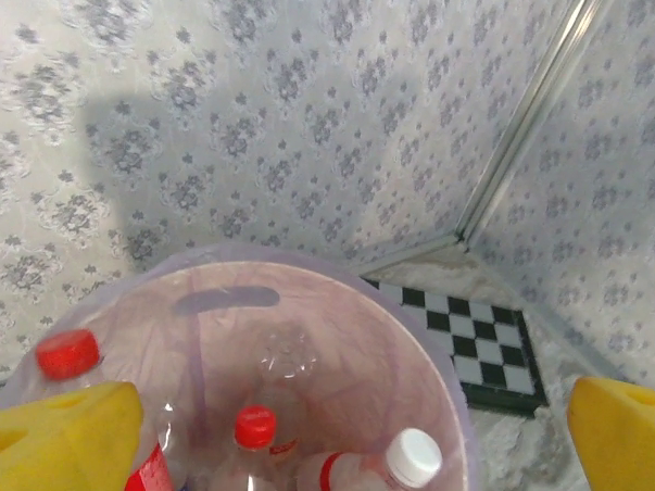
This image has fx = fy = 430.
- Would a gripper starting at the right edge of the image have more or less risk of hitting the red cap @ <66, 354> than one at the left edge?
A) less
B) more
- A) less
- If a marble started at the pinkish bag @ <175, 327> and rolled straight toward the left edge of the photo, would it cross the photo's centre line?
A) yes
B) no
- B) no
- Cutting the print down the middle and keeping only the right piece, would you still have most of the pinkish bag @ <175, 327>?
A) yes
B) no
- B) no
